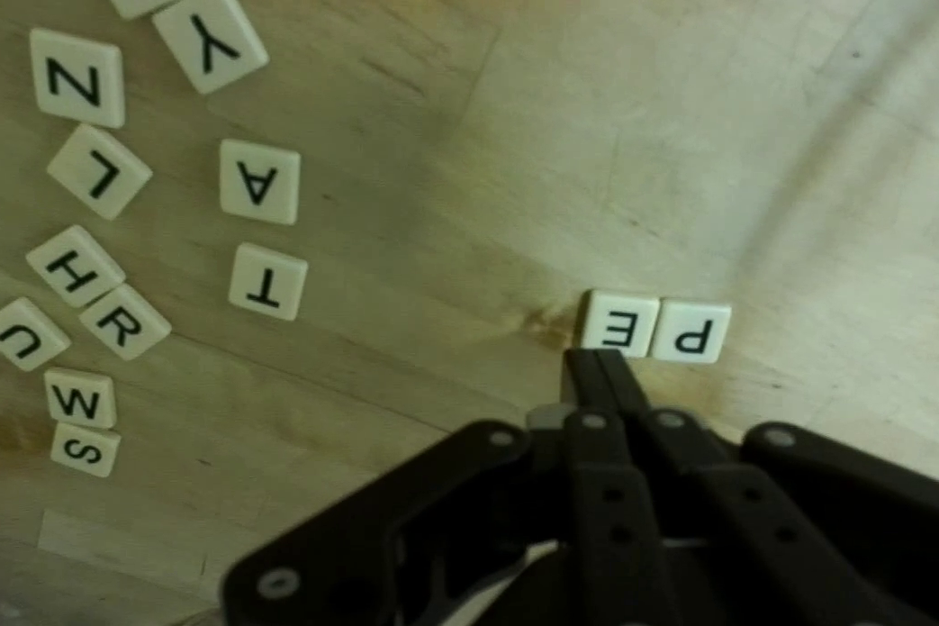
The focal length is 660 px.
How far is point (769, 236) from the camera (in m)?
0.171
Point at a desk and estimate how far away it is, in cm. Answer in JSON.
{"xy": [465, 190], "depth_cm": 16.8}
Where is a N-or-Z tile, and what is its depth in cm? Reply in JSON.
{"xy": [79, 77], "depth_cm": 15.2}
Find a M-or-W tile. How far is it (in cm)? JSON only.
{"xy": [80, 398], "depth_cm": 20.3}
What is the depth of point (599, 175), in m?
0.164
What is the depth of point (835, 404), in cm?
19.9
